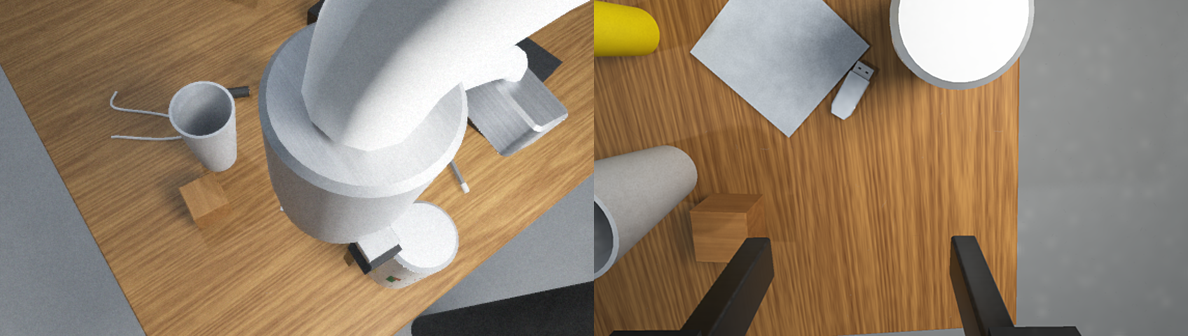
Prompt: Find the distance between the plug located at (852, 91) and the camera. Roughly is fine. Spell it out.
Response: twelve inches

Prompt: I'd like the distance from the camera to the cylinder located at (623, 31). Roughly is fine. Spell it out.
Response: ten inches

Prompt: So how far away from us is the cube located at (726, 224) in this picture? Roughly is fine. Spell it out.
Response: twelve inches

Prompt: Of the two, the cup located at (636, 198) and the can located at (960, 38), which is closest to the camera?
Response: the can

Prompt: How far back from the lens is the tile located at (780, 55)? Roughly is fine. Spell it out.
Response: twelve inches

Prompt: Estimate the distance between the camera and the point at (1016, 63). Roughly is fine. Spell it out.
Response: twelve inches

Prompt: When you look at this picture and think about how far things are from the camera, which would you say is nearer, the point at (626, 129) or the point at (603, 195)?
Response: the point at (603, 195)

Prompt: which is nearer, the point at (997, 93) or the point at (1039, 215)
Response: the point at (997, 93)

